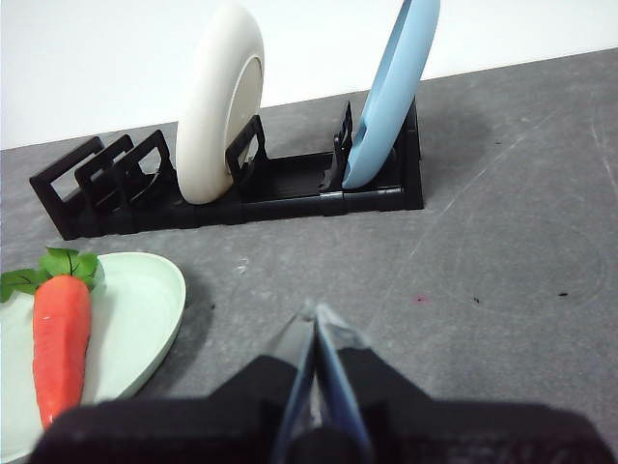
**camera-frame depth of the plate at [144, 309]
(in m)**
0.352 m

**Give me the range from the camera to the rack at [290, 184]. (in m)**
0.489 m

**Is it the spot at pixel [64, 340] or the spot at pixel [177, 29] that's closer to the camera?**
the spot at pixel [64, 340]

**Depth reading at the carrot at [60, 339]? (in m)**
0.298 m

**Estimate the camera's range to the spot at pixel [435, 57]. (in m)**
0.699 m

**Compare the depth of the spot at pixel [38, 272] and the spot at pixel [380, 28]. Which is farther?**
the spot at pixel [380, 28]

